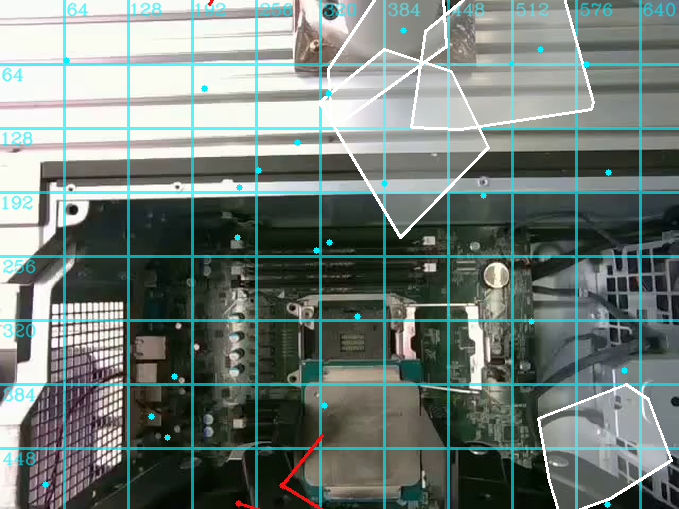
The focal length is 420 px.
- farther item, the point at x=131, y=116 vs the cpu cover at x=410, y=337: The point at x=131, y=116
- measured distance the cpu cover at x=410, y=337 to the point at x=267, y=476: 23.1 centimetres
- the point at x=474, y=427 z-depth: 32.4 centimetres
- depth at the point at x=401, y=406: 15.5 centimetres
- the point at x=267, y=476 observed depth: 10.0 centimetres
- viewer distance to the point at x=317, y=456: 15.4 centimetres
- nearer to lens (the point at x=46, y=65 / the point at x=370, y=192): The point at x=370, y=192
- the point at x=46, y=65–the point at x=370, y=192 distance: 36.4 centimetres
